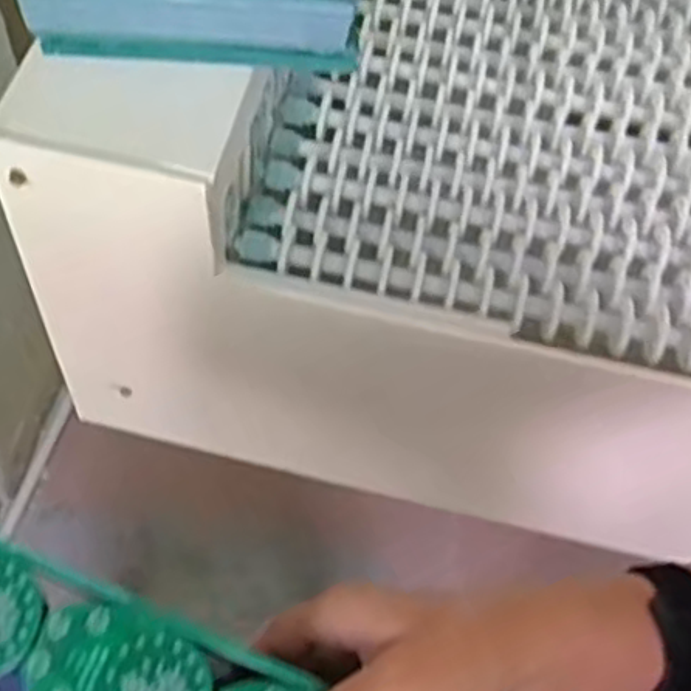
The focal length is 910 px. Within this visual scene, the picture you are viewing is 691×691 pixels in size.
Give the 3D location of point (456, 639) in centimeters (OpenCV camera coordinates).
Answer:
(4.2, 11.1, 36.6)

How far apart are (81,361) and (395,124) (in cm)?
34.4

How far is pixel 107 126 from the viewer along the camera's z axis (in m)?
0.685

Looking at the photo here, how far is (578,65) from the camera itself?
0.778 metres

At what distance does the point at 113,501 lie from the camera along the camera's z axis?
1.457m

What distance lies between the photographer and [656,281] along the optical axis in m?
0.668

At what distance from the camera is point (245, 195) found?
2.207 feet

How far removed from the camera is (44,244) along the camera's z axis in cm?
63.8

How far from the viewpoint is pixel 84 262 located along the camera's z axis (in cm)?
65.6

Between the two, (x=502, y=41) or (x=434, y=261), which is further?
(x=502, y=41)

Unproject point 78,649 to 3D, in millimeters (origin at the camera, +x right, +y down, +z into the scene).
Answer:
(-101, 114, 350)

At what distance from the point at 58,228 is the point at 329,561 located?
3.223ft

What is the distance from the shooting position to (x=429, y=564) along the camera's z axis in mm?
1473

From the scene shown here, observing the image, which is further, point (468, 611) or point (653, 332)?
point (653, 332)

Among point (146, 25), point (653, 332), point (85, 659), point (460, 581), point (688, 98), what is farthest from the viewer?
point (460, 581)

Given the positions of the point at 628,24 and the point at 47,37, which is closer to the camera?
the point at 47,37

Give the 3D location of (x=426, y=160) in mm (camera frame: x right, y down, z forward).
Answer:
(63, -145, 708)

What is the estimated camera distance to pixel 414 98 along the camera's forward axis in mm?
741

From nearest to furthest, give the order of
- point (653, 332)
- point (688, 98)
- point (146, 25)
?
point (146, 25), point (653, 332), point (688, 98)

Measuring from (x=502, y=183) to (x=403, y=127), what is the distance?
0.092 meters

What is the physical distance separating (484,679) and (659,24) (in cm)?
64.4

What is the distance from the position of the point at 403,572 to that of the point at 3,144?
1.081m

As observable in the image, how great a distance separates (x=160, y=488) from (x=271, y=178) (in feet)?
2.881
